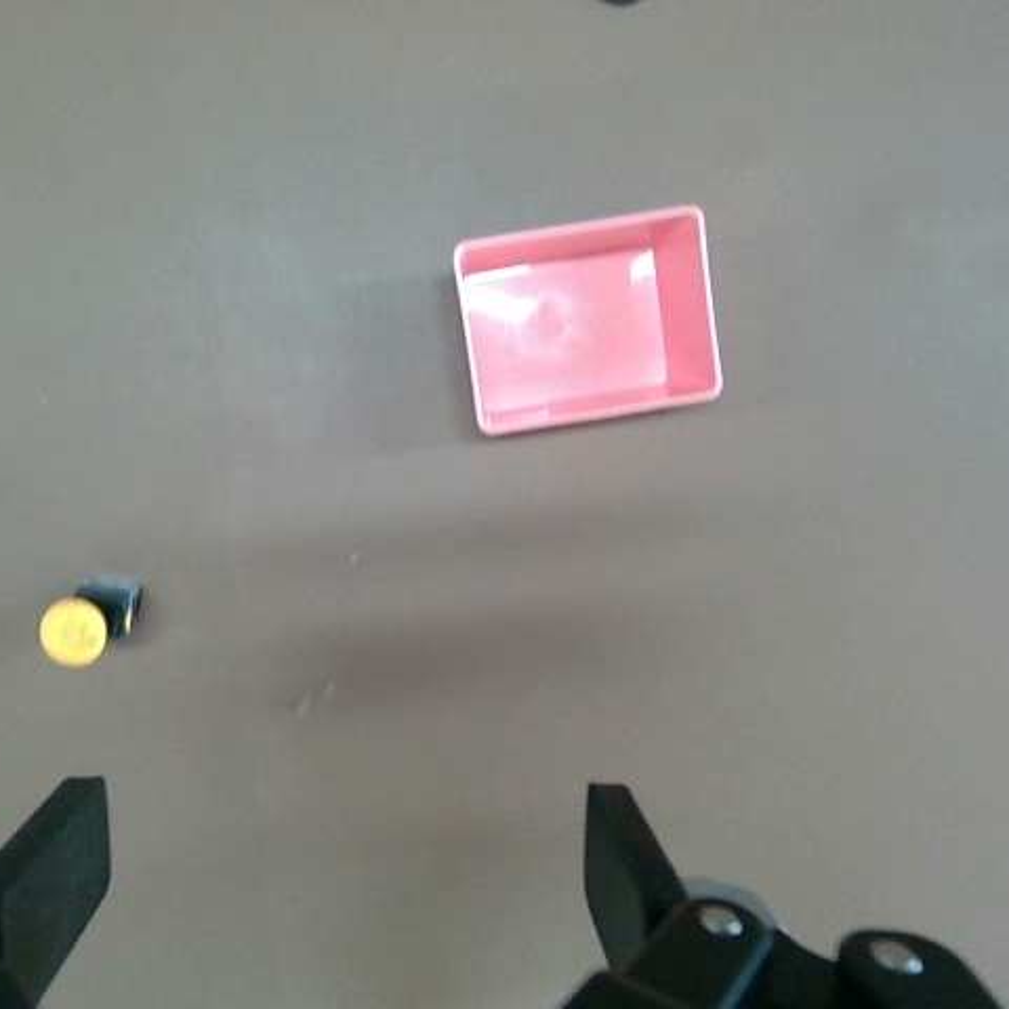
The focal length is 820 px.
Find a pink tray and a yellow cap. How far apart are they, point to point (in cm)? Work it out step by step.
Pink tray: at (587, 316), depth ≈ 53.2 cm
Yellow cap: at (74, 631), depth ≈ 49.2 cm
Difference across the image ≈ 37.8 cm
Depth difference = 53.2 - 49.2 = 4.0 cm
Distance = √(difference across the image² + depth difference²) = √(37.8² + 4.0²) = 38.0 cm
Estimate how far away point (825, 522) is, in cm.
55.2
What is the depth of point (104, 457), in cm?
54.0
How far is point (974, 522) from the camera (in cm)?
55.3
